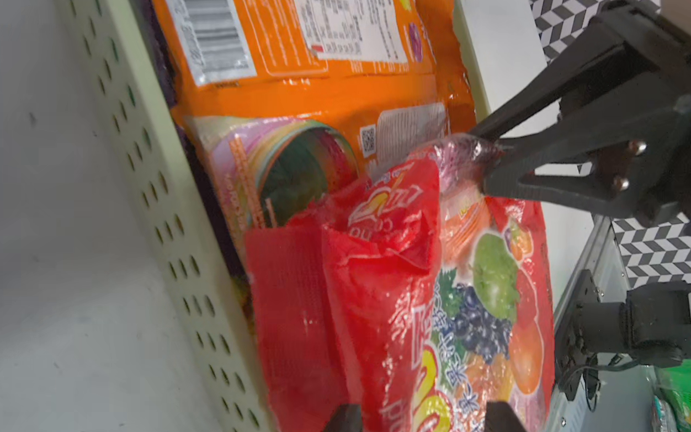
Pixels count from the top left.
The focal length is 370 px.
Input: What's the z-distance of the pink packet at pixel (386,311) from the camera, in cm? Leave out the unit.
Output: 9.5
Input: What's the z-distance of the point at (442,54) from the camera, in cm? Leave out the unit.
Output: 21.5
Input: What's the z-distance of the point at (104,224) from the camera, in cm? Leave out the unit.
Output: 18.2
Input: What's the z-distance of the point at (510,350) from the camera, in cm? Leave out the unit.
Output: 16.3
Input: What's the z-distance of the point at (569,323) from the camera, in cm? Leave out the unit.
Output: 43.0
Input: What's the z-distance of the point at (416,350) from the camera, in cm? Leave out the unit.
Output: 10.0
